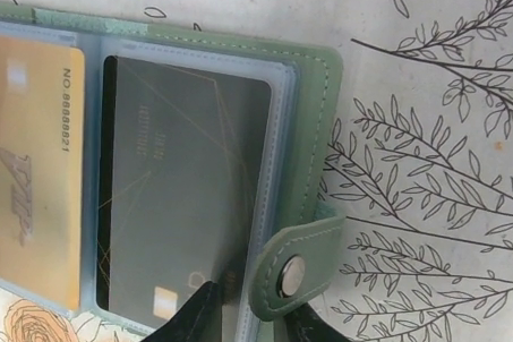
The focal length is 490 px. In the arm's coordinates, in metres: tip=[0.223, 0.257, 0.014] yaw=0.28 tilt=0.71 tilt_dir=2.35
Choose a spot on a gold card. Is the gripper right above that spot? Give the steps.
Gold card: pixel (23, 74)
Spot straight below the gripper: (246, 293)
Offset right in the picture: about -0.070 m
Offset up in the picture: about 0.065 m
Picture right, in the arm's axes = (cos(yaw), sin(yaw)) = (cos(0.28), sin(0.28)) = (0.961, 0.276)
Picture up, in the arm's axes = (-sin(yaw), cos(yaw)) = (-0.276, 0.961)
Move = offset right * picture right + offset up * picture up = -0.070 * (0.961, 0.276) + 0.065 * (-0.276, 0.961) = (-0.085, 0.043) m
Goal = tip + move = (0.223, 0.257) + (-0.085, 0.043) = (0.138, 0.300) m
Length of the move = sqrt((-0.085)^2 + 0.043^2) = 0.095 m
Lined up (within 0.02 m)? 0.095 >= 0.02, so no
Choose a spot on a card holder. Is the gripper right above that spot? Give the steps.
Card holder: pixel (162, 52)
Spot straight below the gripper: (246, 293)
Offset right in the picture: about -0.024 m
Offset up in the picture: about 0.069 m
Picture right, in the arm's axes = (cos(yaw), sin(yaw)) = (cos(0.28), sin(0.28)) = (0.961, 0.276)
Picture up, in the arm's axes = (-sin(yaw), cos(yaw)) = (-0.276, 0.961)
Move = offset right * picture right + offset up * picture up = -0.024 * (0.961, 0.276) + 0.069 * (-0.276, 0.961) = (-0.042, 0.060) m
Goal = tip + move = (0.223, 0.257) + (-0.042, 0.060) = (0.181, 0.317) m
Length of the move = sqrt((-0.042)^2 + 0.060^2) = 0.073 m
Lined up (within 0.02 m)? 0.073 >= 0.02, so no
